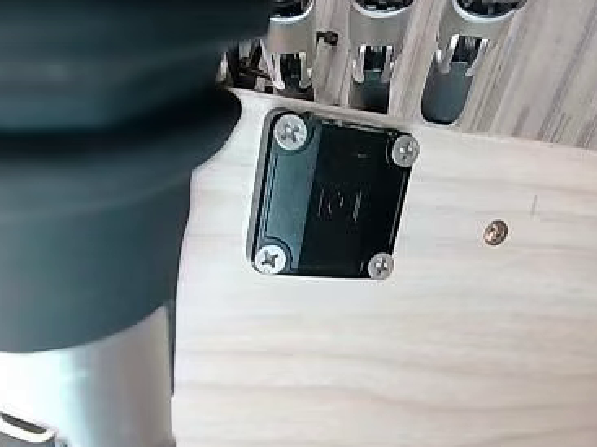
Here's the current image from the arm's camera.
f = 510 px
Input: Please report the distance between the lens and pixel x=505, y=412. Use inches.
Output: 9.2 in.
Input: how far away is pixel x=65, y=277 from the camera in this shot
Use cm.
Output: 6.1 cm.
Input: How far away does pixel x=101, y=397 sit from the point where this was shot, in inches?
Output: 2.8 in.
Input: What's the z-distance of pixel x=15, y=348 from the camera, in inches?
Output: 2.5 in.
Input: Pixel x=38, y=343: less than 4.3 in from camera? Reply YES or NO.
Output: YES.
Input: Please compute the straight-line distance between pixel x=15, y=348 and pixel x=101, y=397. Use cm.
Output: 1.4 cm.
